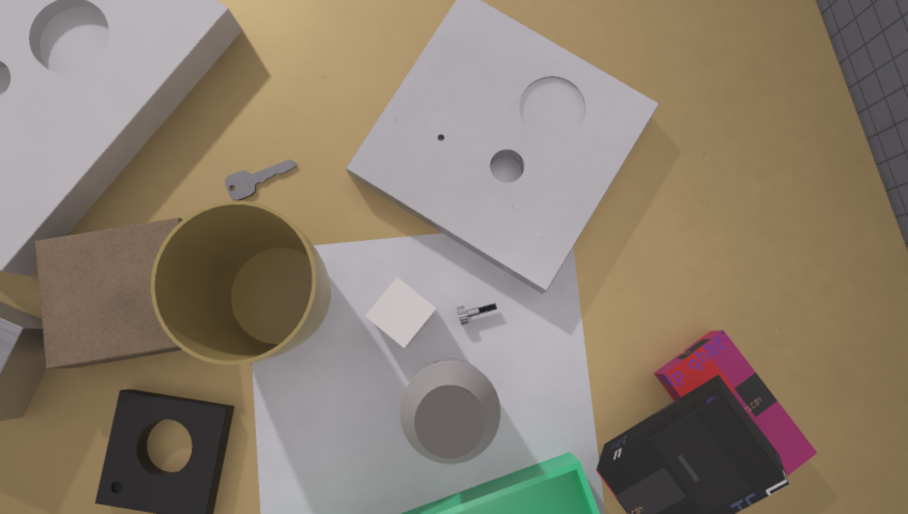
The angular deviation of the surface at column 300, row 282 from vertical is 90 deg.
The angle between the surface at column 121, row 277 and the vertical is 90 deg.
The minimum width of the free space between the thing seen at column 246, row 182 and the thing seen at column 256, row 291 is 3.6cm.
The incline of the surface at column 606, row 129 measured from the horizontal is 0 deg.
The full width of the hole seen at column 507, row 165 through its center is 2.2cm.
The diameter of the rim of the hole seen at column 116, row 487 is 0.7cm.
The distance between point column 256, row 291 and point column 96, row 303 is 9.4cm.
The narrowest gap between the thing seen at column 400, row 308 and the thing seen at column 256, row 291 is 2.3cm.
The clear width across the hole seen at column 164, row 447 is 3.5cm.
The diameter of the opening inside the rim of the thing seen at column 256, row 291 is 8.2cm.
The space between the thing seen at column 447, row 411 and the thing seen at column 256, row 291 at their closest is 6.3cm.
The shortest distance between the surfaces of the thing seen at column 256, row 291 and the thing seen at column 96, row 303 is 0.9cm.
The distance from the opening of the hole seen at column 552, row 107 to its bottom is 0.3cm.
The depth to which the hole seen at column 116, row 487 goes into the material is 0.3cm.
